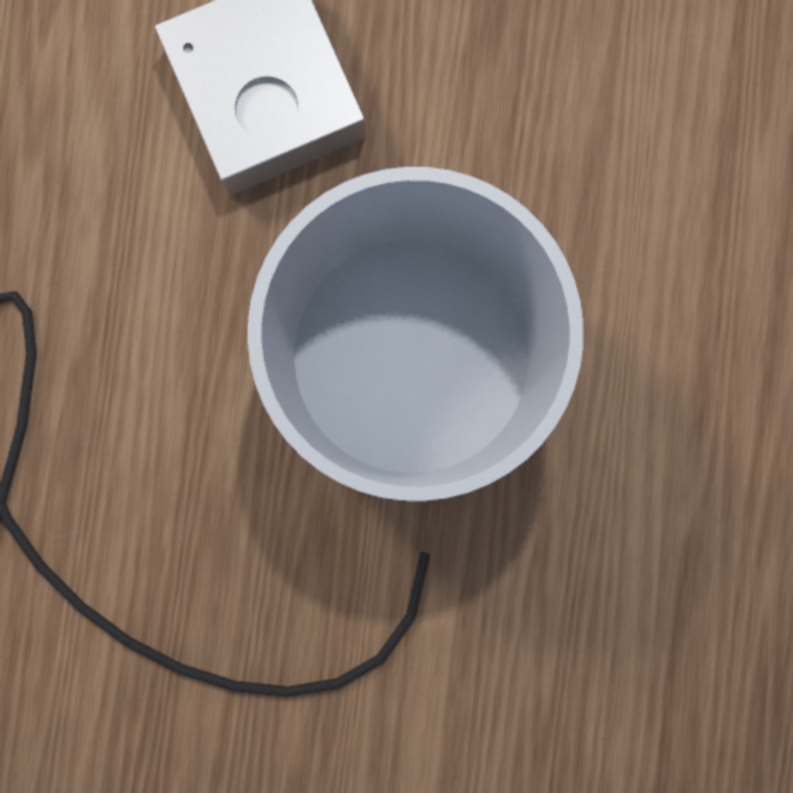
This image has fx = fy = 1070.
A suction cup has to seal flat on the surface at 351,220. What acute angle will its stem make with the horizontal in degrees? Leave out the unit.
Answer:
3
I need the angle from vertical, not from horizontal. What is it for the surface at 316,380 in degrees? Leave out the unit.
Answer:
90
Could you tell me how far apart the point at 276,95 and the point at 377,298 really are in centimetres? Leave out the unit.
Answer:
8.5
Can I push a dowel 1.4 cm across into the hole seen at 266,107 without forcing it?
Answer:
Yes
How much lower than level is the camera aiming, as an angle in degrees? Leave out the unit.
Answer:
86
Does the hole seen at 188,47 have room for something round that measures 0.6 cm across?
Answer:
No
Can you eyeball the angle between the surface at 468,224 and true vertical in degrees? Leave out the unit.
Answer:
3
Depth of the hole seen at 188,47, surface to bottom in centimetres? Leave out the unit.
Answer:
0.4
